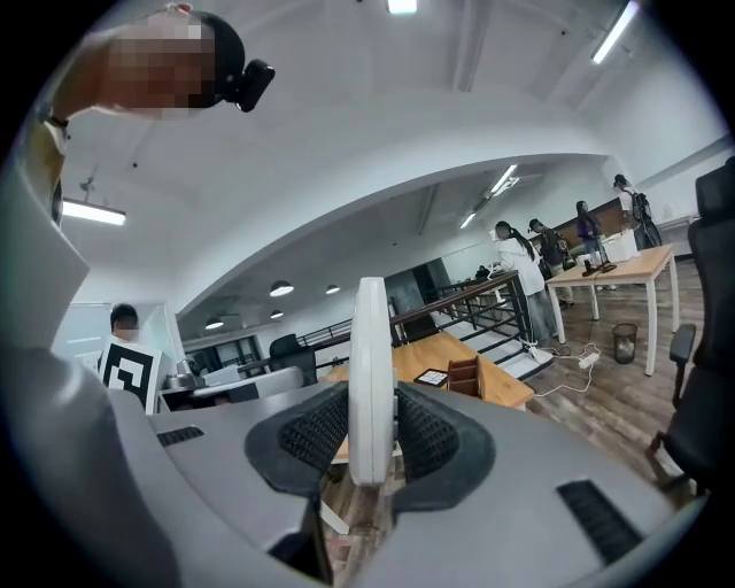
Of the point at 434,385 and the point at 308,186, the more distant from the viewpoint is the point at 308,186.
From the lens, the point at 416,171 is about 1.5m away.
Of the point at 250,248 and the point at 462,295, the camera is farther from the point at 250,248.
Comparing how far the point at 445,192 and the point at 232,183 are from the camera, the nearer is the point at 232,183.
